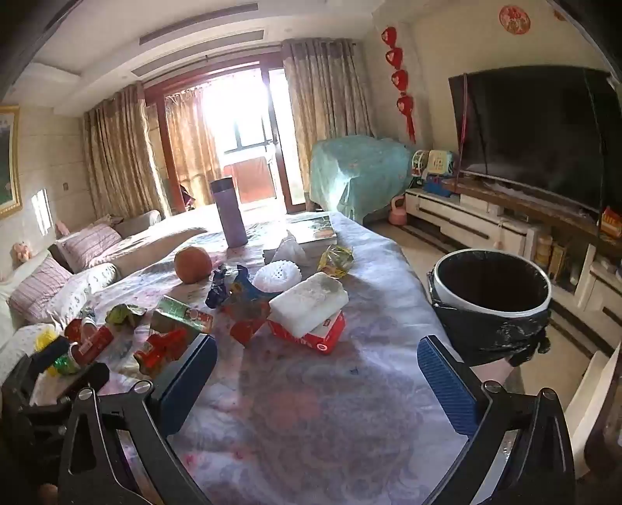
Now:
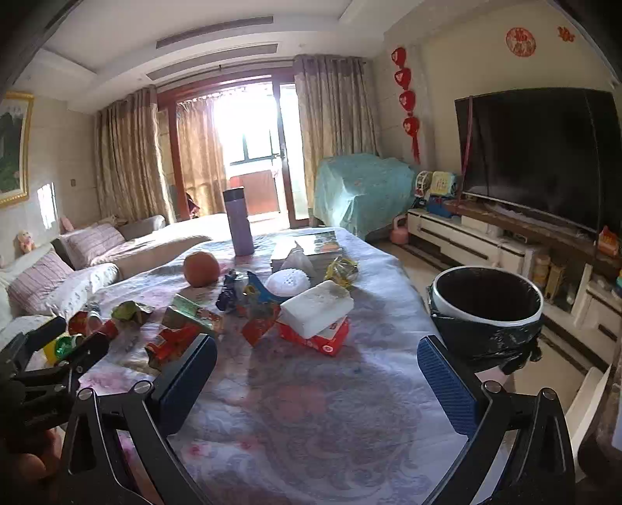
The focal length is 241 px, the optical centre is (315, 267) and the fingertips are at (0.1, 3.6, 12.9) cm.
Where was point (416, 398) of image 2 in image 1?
[416, 401]
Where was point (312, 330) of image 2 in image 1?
[304, 328]
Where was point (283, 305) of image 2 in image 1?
[272, 303]
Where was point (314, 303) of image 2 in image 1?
[305, 300]
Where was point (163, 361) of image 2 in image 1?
[152, 368]
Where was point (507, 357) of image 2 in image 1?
[515, 349]
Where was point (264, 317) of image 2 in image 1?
[253, 316]
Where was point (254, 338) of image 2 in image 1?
[245, 338]
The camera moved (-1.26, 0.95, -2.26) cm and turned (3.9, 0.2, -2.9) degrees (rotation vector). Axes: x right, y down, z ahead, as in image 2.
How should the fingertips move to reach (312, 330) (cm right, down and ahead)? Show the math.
Match in image 1: (304, 328)
Lens distortion: small
Without the rotation = (304, 328) rotated by (-3.9, -0.2, 2.9) degrees = (299, 345)
Parallax in y = 345 - 330 = 15 px
Pixels from centre = 345 - 267 = 78 px
Depth = (focal length * move down - pixels from centre * move ahead) / parallax = (241 * 0.95 - 78 * (-2.26)) / 15 = (228.95 - (-176.28)) / 15 = 405.23 / 15 = 27.0 cm
Right of the camera: about -0.4 cm
Down from the camera: about 7.2 cm
Offset = (right, down, depth) - fingertips = (-0.4, 7.2, 27.0) - (0.1, 3.6, 12.9) = (-0.5, 3.6, 14.1) cm
Would closing now pinch that exact spot? no
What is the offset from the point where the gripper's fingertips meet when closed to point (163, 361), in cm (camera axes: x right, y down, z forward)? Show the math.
Match in image 1: (152, 368)
Lens distortion: too large to triangulate
Depth by eye: about 24.2 cm
Right of the camera: about -19.3 cm
Down from the camera: about 11.9 cm
Offset = (right, down, depth) - fingertips = (-19.3, 11.9, 24.2) - (0.1, 3.6, 12.9) = (-19.4, 8.3, 11.3) cm
Would closing now pinch that exact spot? no
